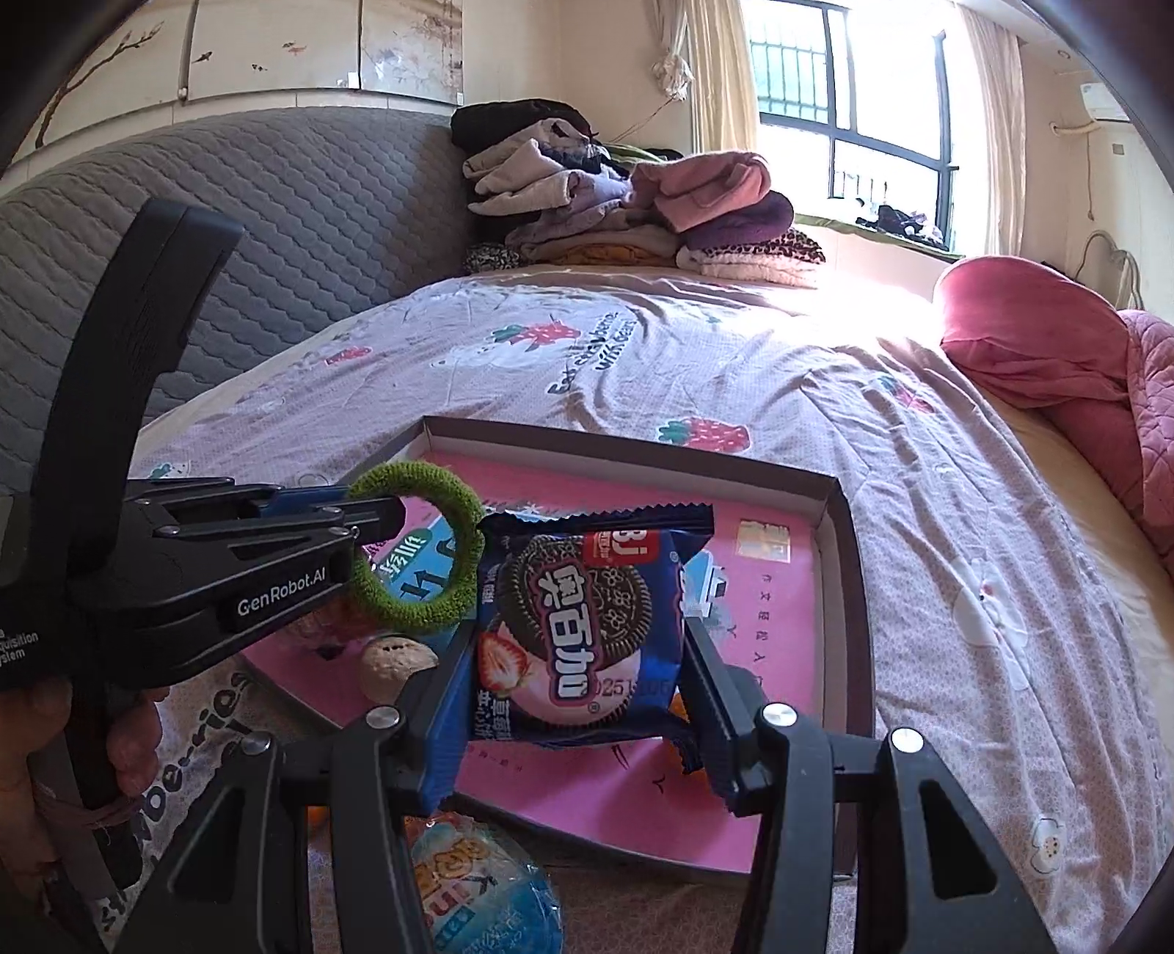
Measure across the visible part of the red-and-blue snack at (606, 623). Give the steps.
Actual span ≈ 5.0 cm
Opposite edges: (477, 620), (683, 626)
Span in the image = √((683 − 477)² + (626 − 620)²) = 206 px
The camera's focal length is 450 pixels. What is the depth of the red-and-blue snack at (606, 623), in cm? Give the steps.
Depth = focal length × actual span / span in the image = 450 × 5.0 / 206 = 10.9 cm
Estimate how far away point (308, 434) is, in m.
0.373
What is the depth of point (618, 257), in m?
1.030
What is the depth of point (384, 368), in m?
0.482
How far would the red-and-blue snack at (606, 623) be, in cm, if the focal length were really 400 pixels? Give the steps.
Depth = focal length × actual span / span in the image = 400 × 5.0 / 206 = 9.7 cm
